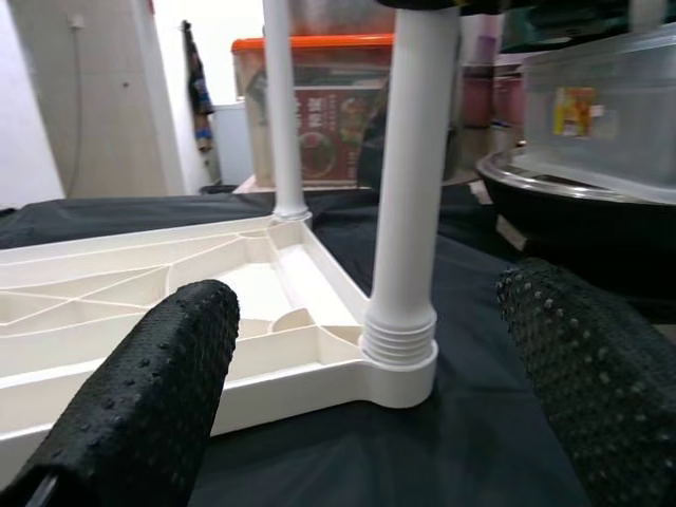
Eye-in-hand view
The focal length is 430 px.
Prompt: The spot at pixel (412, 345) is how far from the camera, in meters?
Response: About 0.257 meters from the camera.

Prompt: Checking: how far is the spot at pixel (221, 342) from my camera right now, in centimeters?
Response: Roughly 8.7 centimeters.

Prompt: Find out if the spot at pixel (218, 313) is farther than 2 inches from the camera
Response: Yes.

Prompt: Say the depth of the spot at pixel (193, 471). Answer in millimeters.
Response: Roughly 70 millimeters from the viewpoint.

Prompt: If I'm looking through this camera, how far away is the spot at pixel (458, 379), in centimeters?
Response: I'd estimate 29.5 centimeters.

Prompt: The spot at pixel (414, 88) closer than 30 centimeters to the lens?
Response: Yes.

